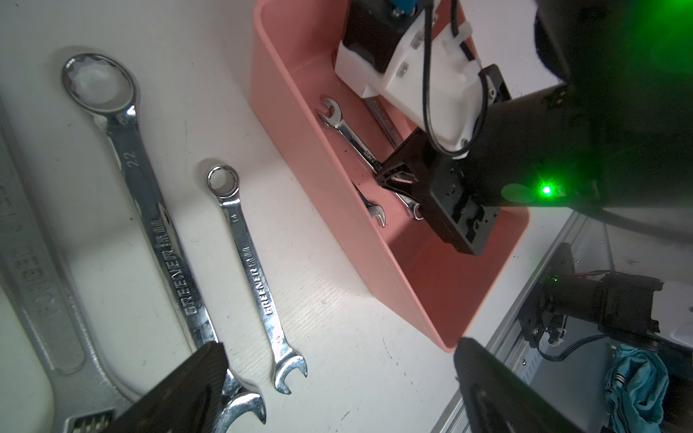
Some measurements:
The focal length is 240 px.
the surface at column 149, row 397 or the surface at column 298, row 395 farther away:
surface at column 298, row 395
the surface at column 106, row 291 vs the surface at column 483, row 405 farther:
surface at column 106, row 291
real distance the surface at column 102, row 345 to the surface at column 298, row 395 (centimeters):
14
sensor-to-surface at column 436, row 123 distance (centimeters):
13
